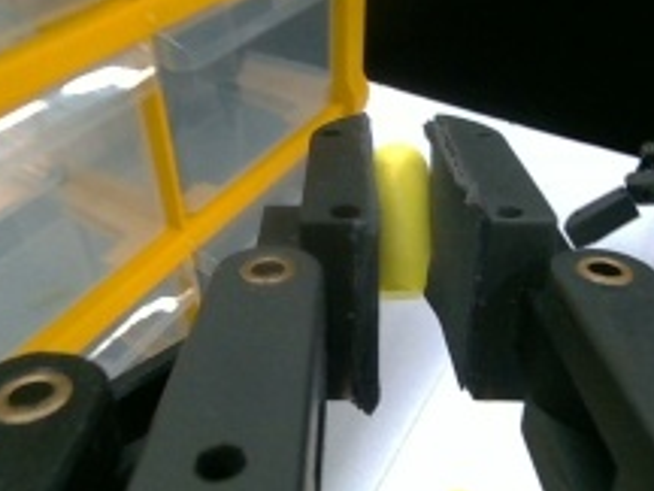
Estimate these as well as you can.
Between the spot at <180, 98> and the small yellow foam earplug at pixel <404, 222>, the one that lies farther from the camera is the spot at <180, 98>.
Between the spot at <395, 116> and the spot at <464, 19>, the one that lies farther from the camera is the spot at <464, 19>.
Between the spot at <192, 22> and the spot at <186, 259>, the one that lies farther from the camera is the spot at <186, 259>.
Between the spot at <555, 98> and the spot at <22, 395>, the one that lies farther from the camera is the spot at <555, 98>.
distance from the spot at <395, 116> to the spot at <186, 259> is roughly thirty-four centimetres
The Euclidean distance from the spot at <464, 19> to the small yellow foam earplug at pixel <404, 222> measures one hundred six centimetres.
